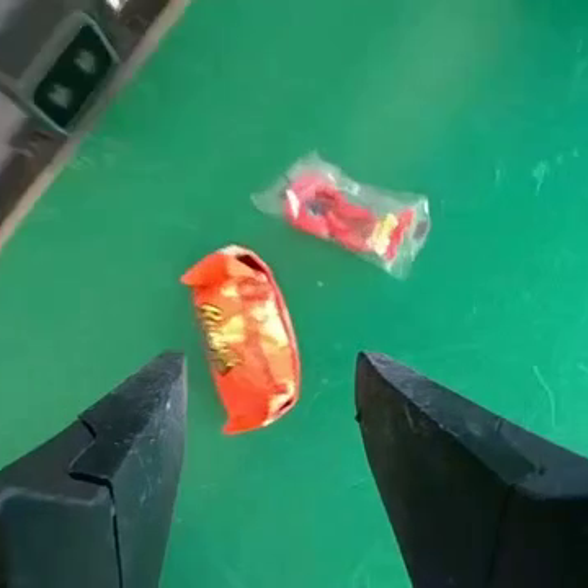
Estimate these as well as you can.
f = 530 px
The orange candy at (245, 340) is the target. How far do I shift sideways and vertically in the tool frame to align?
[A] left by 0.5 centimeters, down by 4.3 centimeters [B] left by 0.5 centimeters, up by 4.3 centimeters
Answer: [A]
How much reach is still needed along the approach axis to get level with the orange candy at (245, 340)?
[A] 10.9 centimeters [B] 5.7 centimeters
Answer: [A]
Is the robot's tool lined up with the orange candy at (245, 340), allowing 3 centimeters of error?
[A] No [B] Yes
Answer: [A]
